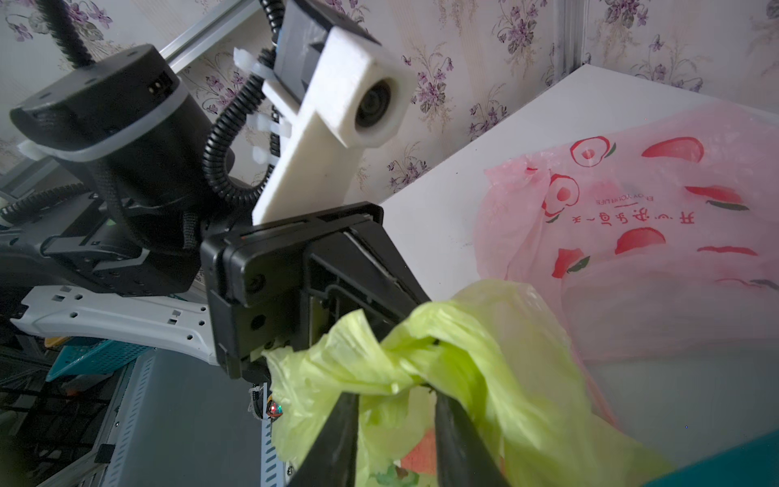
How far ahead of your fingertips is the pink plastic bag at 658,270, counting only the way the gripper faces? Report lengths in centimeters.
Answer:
21.5
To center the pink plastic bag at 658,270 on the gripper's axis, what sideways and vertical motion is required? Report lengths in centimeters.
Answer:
31.3 to the right / 8.5 down
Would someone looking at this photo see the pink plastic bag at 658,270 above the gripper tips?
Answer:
yes
